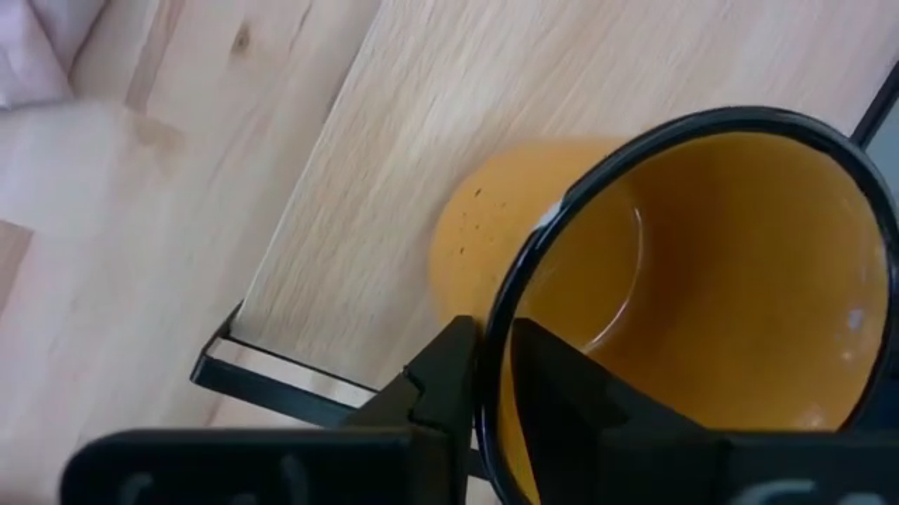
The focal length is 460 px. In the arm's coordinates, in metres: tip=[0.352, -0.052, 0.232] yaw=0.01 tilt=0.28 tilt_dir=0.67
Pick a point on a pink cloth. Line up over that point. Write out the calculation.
Pink cloth: pixel (45, 25)
Going straight down, the gripper lands at: (446, 282)
Offset right in the image ≈ -0.191 m
Offset up in the image ≈ 0.121 m
Image right, in the arm's axes = (cos(yaw), sin(yaw)) = (cos(0.01), sin(0.01)) = (1.000, 0.010)
Image up, in the arm's axes = (-sin(yaw), cos(yaw)) = (-0.010, 1.000)
Move = offset right × image right + offset up × image up = -0.191 × (1.000, 0.010) + 0.121 × (-0.010, 1.000) = (-0.192, 0.119) m
Goal = tip + move = (0.352, -0.052) + (-0.192, 0.119) = (0.160, 0.067) m
Distance to move = √((-0.192)² + 0.119²) = 0.226 m
Lined up before the move (within 0.02 m)? 0.226 ≥ 0.02, so no
